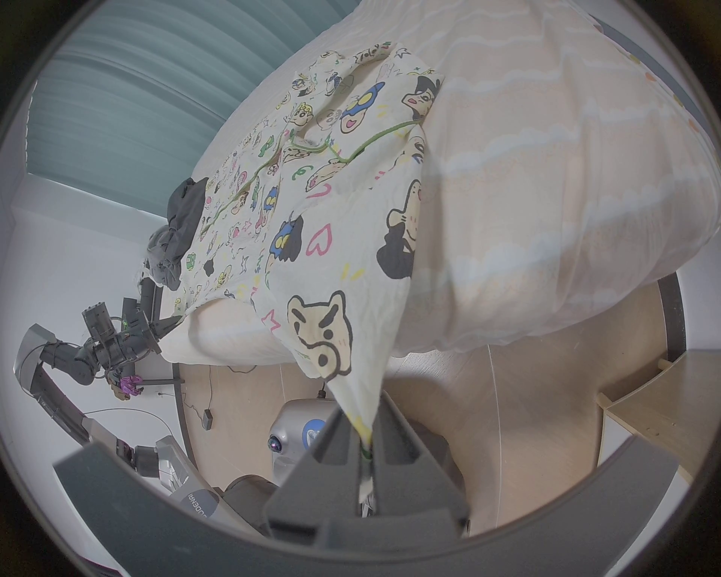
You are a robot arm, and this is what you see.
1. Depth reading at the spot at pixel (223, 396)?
1.068 m.
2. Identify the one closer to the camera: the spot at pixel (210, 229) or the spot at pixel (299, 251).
The spot at pixel (299, 251).
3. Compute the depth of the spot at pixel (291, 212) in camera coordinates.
0.140 m.
